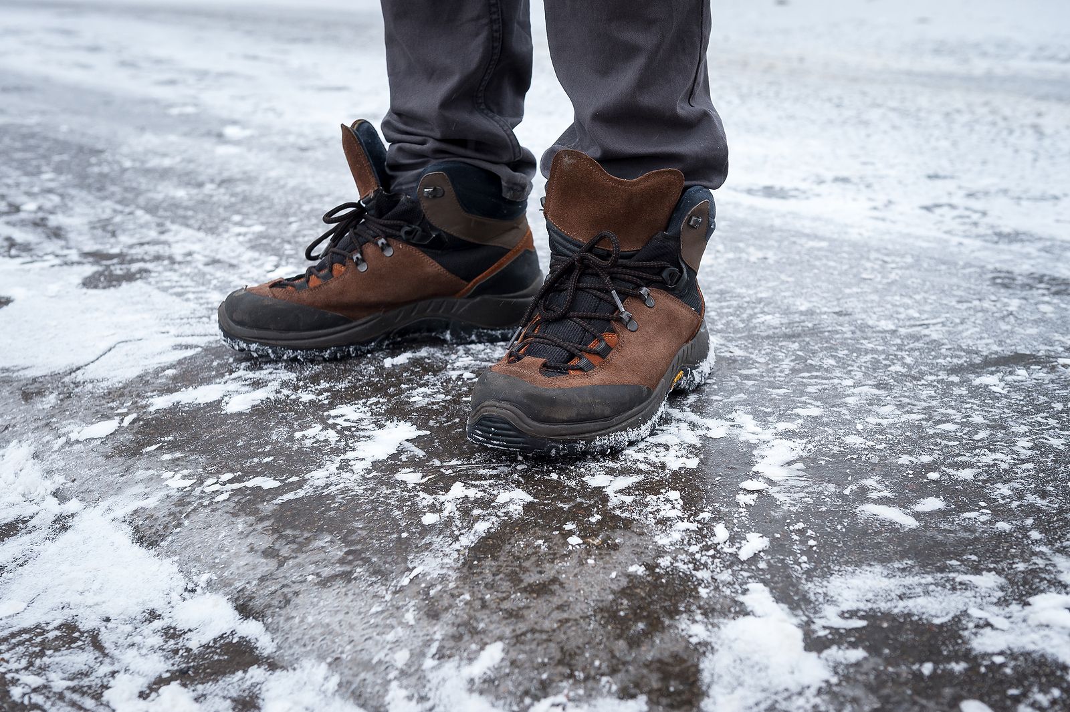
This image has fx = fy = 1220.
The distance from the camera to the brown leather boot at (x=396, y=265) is 110.3 centimeters.
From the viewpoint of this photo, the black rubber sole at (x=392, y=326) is 113.1 centimeters away.
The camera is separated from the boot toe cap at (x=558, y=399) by 90.3 centimeters.
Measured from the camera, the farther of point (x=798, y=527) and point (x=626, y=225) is point (x=626, y=225).
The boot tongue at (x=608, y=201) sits 95.1 centimeters from the camera.
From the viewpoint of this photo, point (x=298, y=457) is 93.5 centimeters away.
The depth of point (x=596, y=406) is 91.2 centimeters.
